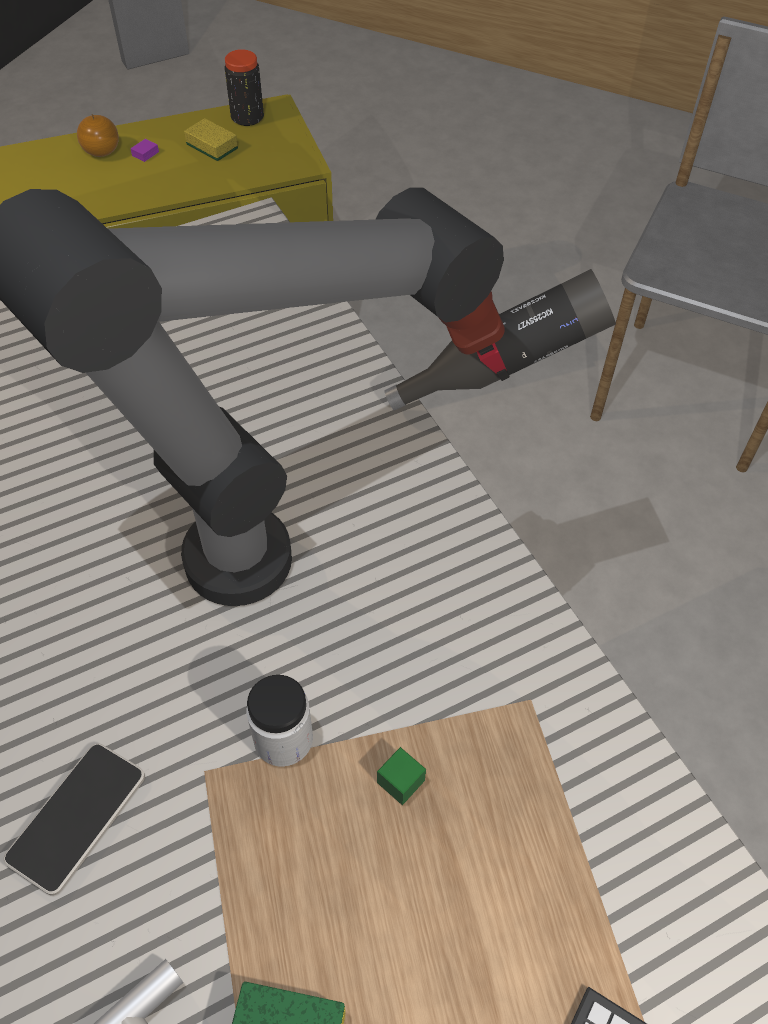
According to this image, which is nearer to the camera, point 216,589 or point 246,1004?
point 246,1004

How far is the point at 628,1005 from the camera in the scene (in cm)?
87.6

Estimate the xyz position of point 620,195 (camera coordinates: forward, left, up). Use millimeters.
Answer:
(3050, -744, 996)

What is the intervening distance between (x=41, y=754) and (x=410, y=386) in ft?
2.042

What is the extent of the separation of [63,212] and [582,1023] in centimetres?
79.9

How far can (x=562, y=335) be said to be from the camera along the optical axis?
1199 millimetres

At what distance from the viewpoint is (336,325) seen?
139.4cm

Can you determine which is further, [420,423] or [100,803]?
[420,423]

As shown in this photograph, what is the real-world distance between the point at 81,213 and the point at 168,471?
0.330 meters

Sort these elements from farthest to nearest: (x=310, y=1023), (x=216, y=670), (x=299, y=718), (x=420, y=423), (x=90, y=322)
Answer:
1. (x=420, y=423)
2. (x=216, y=670)
3. (x=299, y=718)
4. (x=310, y=1023)
5. (x=90, y=322)

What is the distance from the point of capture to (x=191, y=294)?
0.769 metres

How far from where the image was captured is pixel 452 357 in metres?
1.228

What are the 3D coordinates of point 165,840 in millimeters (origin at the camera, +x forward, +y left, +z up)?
(960, 217, -326)

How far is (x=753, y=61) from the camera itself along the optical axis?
2.053 m

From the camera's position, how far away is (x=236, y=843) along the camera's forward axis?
3.145 feet

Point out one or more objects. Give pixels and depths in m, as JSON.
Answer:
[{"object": "block", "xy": [401, 776], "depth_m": 0.964}, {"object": "bottle", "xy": [520, 341], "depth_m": 1.202}]

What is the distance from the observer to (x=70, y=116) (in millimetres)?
3280

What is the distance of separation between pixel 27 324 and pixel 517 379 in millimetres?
1987
